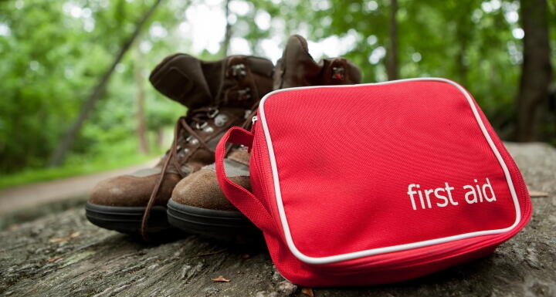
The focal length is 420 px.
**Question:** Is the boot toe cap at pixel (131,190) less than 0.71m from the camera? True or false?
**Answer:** true

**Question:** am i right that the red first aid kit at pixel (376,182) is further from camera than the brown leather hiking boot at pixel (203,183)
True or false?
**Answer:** false

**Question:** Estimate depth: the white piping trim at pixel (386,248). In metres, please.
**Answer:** ~0.302m

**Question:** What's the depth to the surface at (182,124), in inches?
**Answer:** ~20.9in

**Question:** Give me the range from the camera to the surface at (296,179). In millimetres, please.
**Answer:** ~335mm

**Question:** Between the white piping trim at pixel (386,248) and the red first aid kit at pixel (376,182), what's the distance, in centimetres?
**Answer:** ~5.3cm

